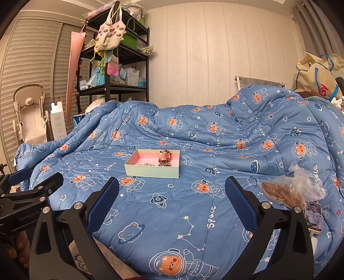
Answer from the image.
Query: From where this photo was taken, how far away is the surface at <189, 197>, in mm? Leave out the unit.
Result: 353
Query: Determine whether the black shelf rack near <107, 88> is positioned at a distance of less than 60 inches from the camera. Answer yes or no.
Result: Yes
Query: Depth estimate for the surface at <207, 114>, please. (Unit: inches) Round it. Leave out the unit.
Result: 33
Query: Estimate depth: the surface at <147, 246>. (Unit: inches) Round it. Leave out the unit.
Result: 8
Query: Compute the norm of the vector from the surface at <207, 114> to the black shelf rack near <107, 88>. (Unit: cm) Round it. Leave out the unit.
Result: 83
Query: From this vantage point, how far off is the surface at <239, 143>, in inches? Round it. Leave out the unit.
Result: 25
